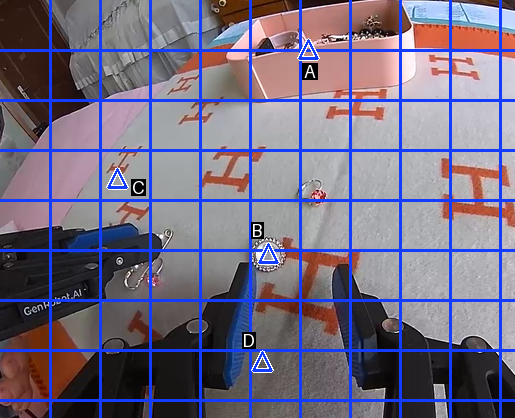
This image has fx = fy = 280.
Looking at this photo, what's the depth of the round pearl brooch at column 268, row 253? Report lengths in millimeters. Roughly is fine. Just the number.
156

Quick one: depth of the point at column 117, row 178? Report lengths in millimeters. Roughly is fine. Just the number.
294

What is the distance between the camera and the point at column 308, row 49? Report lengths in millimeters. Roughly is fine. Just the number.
199

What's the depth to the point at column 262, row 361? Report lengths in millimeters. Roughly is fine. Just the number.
126

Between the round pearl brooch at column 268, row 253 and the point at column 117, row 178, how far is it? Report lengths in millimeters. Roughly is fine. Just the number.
224

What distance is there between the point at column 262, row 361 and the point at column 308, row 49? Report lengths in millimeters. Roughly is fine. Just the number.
220

